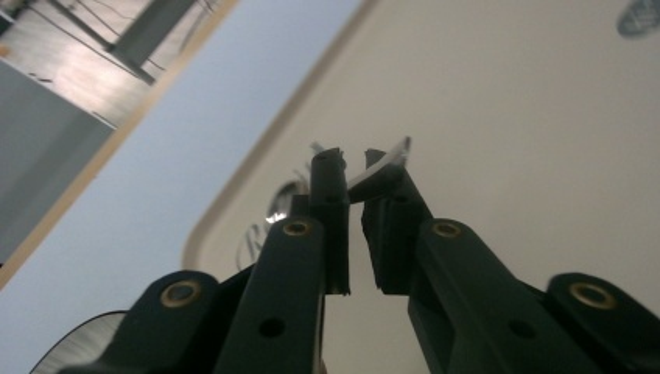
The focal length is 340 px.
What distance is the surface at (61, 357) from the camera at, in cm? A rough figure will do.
I'd say 22 cm.
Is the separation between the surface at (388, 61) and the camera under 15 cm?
No
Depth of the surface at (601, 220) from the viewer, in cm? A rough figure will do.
Maybe 14 cm.
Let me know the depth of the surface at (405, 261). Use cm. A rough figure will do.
The surface at (405, 261) sits about 9 cm away.
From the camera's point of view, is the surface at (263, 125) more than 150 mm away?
Yes
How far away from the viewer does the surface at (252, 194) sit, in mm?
248 mm, roughly.
